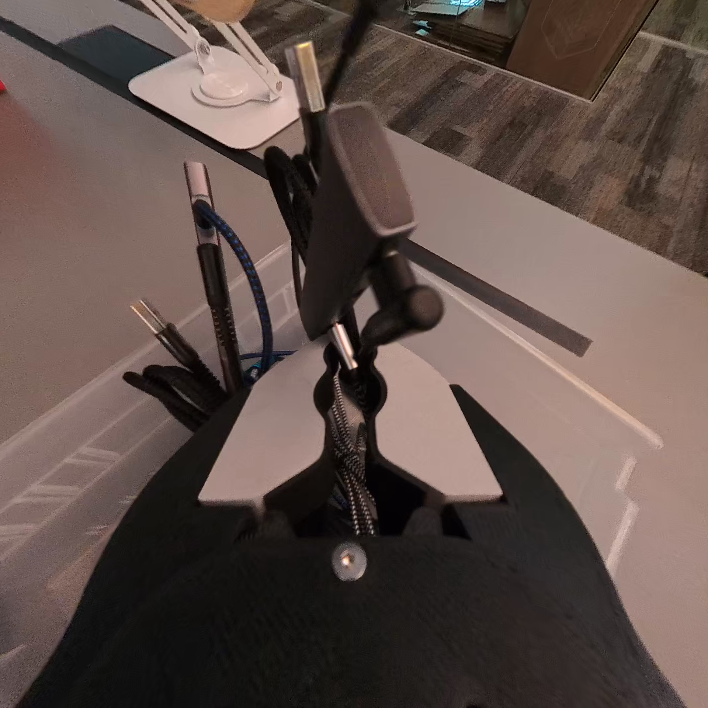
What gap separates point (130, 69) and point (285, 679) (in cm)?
67.4

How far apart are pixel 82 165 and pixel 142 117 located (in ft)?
0.345

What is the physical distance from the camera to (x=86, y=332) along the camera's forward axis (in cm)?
25.6

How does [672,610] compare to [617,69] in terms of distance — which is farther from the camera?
[617,69]

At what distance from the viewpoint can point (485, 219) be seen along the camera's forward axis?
0.339 m

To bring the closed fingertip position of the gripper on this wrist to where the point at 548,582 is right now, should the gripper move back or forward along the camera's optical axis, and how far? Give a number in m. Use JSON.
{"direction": "back", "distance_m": 0.094}

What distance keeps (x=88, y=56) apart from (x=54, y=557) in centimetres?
65.0

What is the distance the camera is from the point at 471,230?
13.00 inches

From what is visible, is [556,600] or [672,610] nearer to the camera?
[556,600]

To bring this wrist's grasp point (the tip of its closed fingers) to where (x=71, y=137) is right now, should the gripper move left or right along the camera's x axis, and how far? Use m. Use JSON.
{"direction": "left", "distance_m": 0.341}

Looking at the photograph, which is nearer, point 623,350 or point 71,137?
point 623,350

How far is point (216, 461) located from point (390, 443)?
0.141ft

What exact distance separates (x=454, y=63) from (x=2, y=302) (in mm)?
2729

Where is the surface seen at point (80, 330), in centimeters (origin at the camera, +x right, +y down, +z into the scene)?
(-23.6, -2.0, 25.6)

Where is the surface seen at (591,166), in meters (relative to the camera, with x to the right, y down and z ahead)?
(1.253, -0.986, 1.566)

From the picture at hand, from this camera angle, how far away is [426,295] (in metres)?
0.057

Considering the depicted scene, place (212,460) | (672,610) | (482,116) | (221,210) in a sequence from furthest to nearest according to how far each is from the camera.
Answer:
(482,116) → (221,210) → (672,610) → (212,460)

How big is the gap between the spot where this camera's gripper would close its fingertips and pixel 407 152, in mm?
351

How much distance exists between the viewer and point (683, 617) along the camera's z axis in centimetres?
19.5

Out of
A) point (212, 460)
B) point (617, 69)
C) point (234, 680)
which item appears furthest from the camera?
point (617, 69)

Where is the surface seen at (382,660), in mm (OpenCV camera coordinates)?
(4, 41, 40)

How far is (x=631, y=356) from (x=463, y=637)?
33.7 centimetres

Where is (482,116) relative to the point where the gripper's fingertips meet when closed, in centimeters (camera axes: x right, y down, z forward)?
(74.5, -136.8, 157.3)

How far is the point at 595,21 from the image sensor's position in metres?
1.596

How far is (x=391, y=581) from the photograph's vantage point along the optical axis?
48 mm

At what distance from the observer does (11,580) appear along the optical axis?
162 mm

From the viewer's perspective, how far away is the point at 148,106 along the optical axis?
395 millimetres
